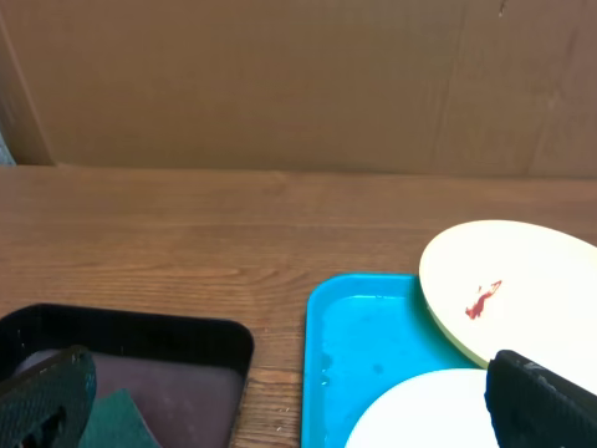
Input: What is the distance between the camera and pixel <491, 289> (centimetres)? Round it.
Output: 35 centimetres.
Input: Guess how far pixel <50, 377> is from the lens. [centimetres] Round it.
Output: 8 centimetres.
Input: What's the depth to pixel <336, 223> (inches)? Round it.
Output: I'd say 19 inches.
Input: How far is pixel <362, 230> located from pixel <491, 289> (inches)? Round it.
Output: Roughly 6 inches.
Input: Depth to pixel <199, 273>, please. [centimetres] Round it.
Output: I'd estimate 40 centimetres.
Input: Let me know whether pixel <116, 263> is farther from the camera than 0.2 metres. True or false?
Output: true
